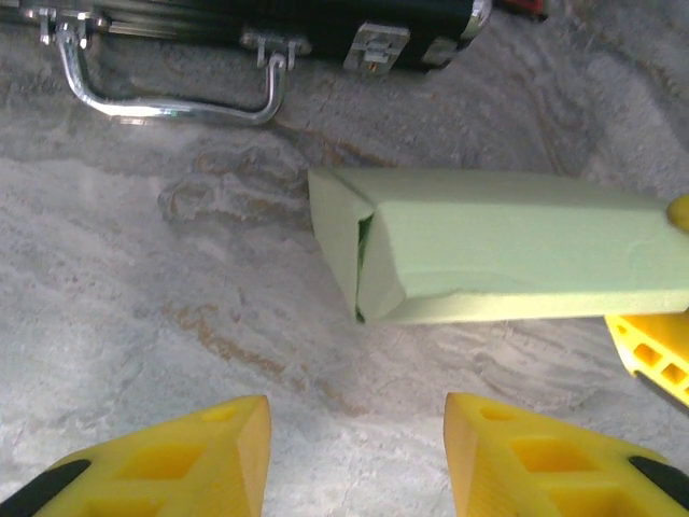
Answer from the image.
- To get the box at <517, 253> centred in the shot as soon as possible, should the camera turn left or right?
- right
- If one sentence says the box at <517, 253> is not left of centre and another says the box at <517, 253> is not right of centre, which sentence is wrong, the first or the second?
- the second
